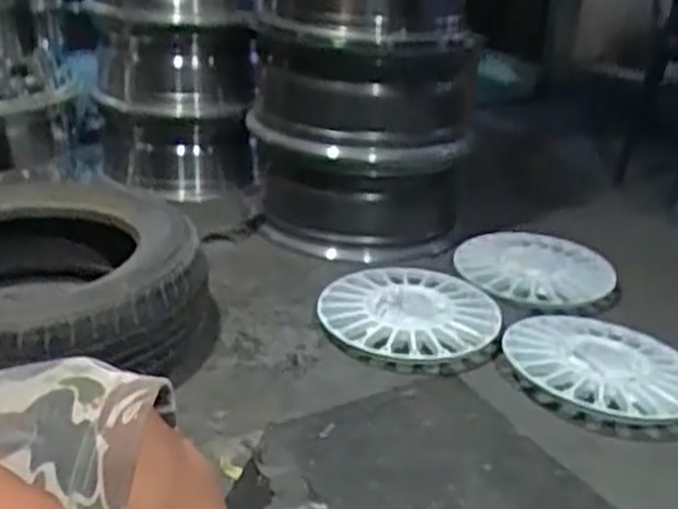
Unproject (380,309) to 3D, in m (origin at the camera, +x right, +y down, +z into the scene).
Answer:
(0.074, 0.099, 1.406)

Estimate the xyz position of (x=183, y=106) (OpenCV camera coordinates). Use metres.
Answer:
(-0.400, -0.381, 2.031)

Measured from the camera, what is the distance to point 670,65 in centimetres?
180.4

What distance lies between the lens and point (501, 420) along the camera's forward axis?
1147 millimetres

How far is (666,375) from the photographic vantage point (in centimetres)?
120.7

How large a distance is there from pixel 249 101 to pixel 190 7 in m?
0.295

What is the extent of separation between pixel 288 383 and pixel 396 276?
1.406 ft

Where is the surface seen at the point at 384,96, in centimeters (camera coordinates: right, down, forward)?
(8.6, -29.6, 147.5)

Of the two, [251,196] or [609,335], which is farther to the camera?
[251,196]

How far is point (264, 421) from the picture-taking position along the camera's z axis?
114.6 cm

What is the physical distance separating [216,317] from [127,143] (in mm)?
859

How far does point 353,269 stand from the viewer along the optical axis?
5.180 ft

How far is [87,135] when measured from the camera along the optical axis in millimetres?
2221

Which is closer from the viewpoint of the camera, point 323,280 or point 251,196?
point 323,280

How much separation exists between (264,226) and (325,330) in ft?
1.811

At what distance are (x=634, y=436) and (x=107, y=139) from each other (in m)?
1.570

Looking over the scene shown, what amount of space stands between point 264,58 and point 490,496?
1187 millimetres

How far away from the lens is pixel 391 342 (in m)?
1.277

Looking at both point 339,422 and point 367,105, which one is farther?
point 367,105

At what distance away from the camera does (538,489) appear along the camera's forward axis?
1030 millimetres

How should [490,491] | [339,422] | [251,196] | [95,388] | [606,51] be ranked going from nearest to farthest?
[95,388] → [490,491] → [339,422] → [251,196] → [606,51]

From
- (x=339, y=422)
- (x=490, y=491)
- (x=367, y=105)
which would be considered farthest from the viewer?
(x=367, y=105)

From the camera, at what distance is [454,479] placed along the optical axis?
1032 mm
